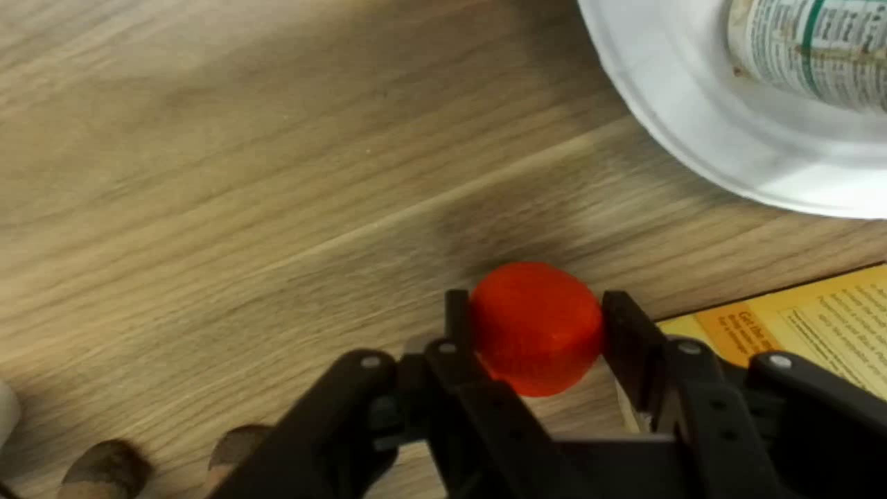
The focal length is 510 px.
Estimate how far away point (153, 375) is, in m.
0.214
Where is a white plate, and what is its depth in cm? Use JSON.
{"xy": [786, 150], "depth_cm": 14.8}
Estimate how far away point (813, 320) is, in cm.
18.4
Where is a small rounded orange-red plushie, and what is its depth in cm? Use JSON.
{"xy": [537, 319], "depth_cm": 14.7}
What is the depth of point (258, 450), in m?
0.090
